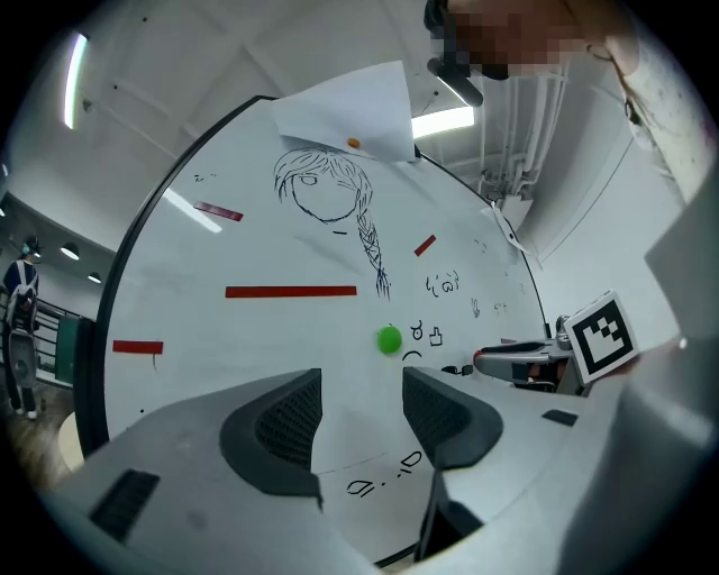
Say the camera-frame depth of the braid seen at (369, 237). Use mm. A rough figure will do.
Roughly 223 millimeters.
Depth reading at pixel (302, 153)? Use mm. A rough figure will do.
231 millimeters from the camera.
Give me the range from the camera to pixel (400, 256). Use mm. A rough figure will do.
Roughly 237 millimeters.
